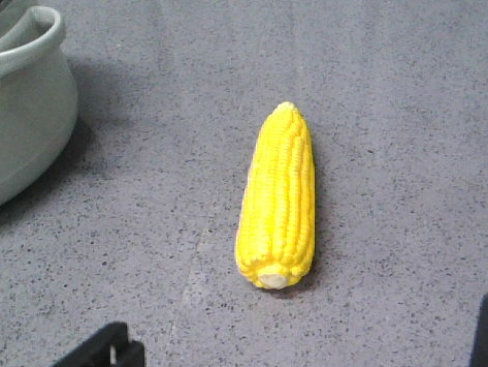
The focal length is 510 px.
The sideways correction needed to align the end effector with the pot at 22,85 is 191 millimeters to the left.
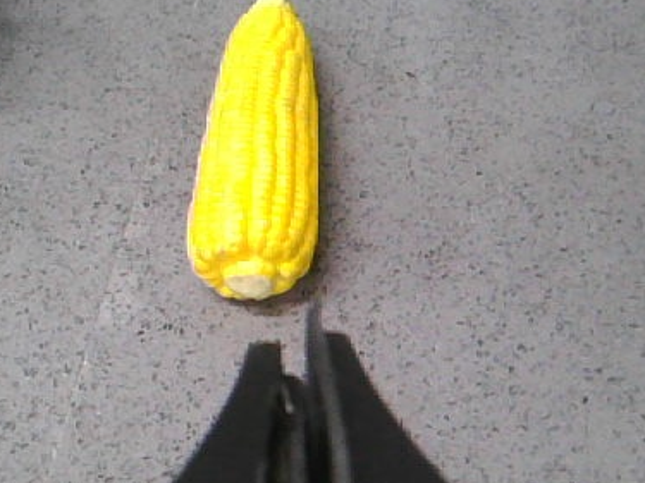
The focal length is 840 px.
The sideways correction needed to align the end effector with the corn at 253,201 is 17 millimeters to the left.
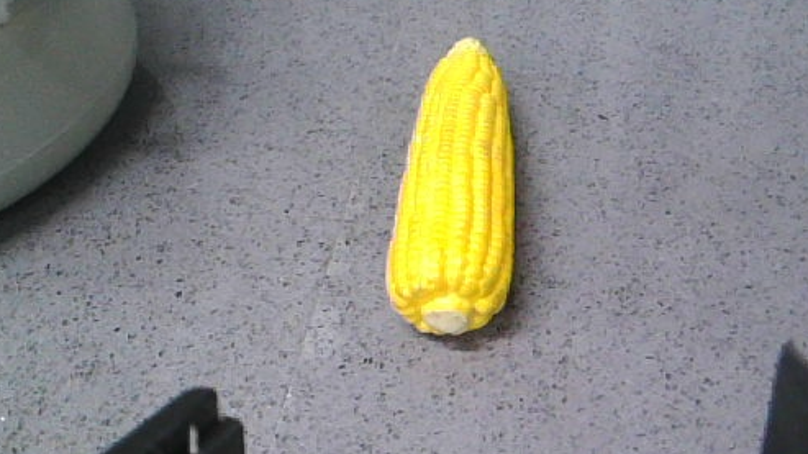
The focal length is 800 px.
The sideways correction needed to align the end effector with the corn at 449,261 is 17 millimeters to the left.
